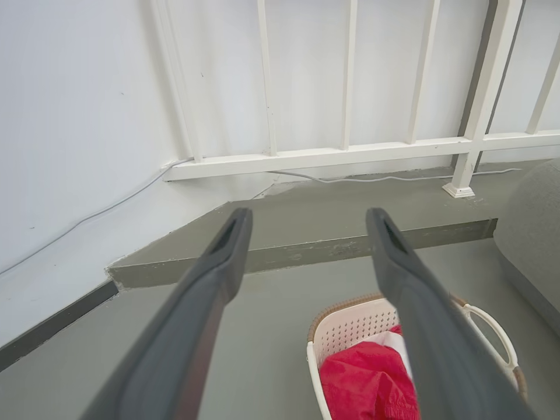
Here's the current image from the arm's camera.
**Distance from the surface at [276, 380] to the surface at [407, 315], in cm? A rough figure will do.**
55 centimeters

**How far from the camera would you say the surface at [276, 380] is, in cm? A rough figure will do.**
54 centimeters

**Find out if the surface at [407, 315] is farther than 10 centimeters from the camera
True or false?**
False

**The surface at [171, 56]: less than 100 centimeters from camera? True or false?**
True

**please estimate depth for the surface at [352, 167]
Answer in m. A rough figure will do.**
1.03 meters

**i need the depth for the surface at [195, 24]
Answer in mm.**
660 millimeters

